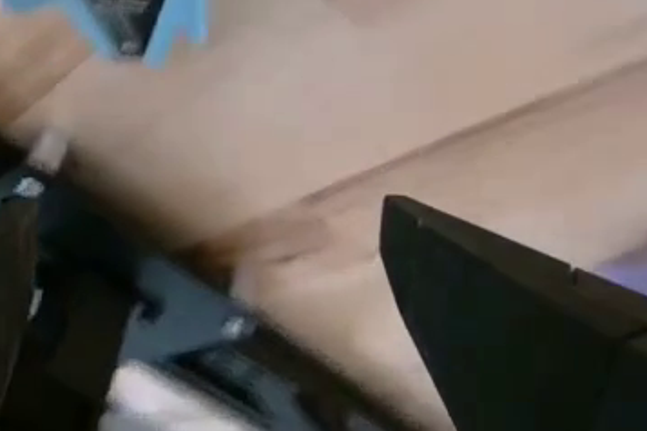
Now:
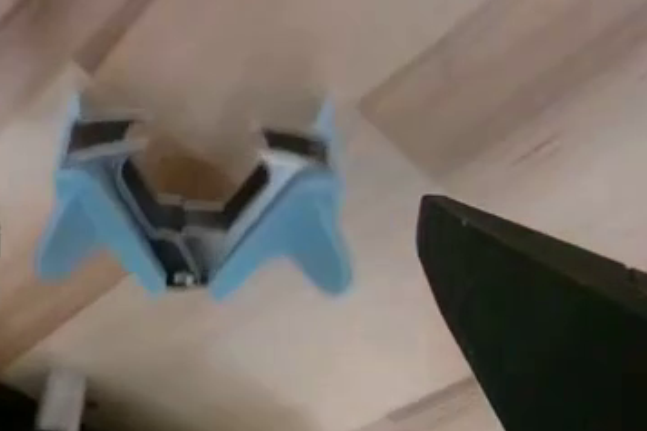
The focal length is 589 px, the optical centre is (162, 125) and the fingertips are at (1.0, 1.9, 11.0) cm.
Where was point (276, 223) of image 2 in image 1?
out of view
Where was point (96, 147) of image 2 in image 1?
out of view
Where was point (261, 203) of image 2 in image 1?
out of view
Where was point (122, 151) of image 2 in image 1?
out of view
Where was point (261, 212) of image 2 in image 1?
out of view
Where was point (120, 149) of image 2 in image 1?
out of view
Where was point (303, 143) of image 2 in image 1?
out of view
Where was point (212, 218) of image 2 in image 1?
out of view
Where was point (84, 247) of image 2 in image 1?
[40, 0]
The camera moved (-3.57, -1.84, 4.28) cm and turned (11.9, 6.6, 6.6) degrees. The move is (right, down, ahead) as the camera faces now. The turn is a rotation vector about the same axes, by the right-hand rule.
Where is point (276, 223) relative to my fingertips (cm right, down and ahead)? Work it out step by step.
In image 1: out of view, so can't triangulate
Depth by eye ≈ 10.3 cm
Right of the camera = (x - centre x) × depth / focal length = (276 - 162) × 10.3 / 589 = 2.0 cm
Down from the camera = (y - centre y) × depth / focal length = (223 - 125) × 10.3 / 589 = 1.7 cm
From the fingertips = (right, down, depth) - fingertips = (2.0, 1.7, 10.3) - (1.0, 1.9, 11.0) = (1.0, -0.2, -0.7) cm
Is that point where the fingertips would close? yes
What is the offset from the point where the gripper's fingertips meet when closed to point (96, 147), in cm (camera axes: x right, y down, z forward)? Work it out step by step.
In image 1: out of view, so can't triangulate
Depth by eye ≈ 9.2 cm
Right of the camera = (x - centre x) × depth / focal length = (96 - 162) × 9.2 / 589 = -1.0 cm
Down from the camera = (y - centre y) × depth / focal length = (147 - 125) × 9.2 / 589 = 0.3 cm
From the fingertips = (right, down, depth) - fingertips = (-1.0, 0.3, 9.2) - (1.0, 1.9, 11.0) = (-2.0, -1.6, -1.8) cm
Is that point where the fingertips would close? no
